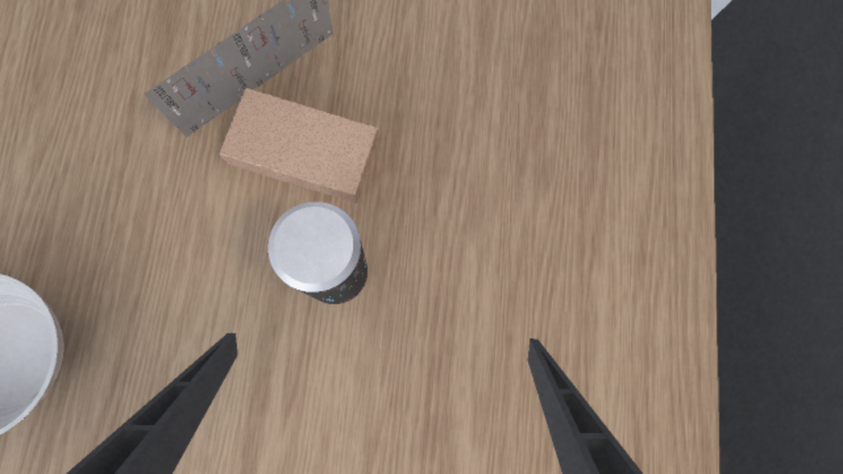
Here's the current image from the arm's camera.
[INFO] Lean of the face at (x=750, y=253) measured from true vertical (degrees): 0
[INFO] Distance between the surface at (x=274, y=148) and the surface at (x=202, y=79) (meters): 0.07
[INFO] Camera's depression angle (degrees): 78
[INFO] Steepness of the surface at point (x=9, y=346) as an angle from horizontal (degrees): 0
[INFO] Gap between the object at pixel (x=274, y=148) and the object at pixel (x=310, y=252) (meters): 0.03
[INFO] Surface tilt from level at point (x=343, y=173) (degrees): 0
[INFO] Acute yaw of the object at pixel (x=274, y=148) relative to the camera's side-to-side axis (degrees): 17
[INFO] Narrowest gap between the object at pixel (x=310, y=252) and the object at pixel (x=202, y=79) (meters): 0.15
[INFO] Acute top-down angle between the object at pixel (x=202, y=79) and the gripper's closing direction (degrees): 42
